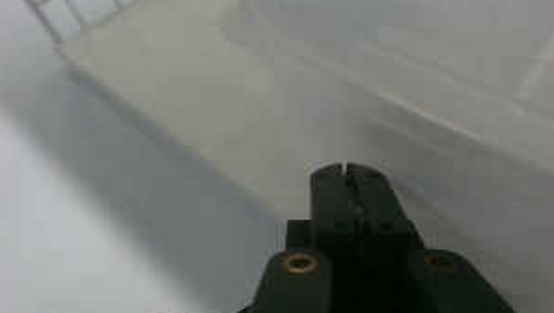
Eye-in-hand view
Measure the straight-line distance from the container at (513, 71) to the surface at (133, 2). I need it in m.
Best guess: 0.212 meters.
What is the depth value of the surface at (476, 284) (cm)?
The camera is 6.5 centimeters from the surface at (476, 284).
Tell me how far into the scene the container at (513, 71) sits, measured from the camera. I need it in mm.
187 millimeters or so.
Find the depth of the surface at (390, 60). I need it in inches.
Roughly 7.8 inches from the viewpoint.
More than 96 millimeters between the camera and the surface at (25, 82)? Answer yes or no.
yes
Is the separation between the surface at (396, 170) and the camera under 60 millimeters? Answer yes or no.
no
